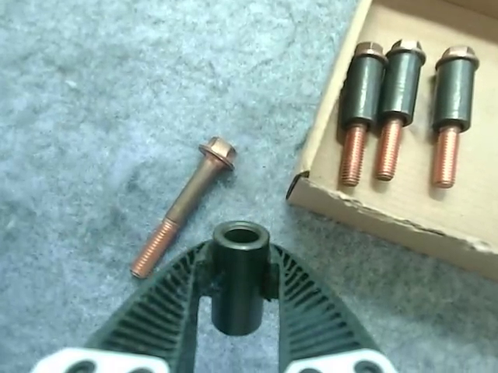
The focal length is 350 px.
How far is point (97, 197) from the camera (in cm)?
17.2
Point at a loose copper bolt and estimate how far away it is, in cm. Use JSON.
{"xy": [184, 205], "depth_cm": 16.6}
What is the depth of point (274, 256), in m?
0.12
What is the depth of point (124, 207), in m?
0.17
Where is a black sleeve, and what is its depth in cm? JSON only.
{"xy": [238, 280], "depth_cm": 11.4}
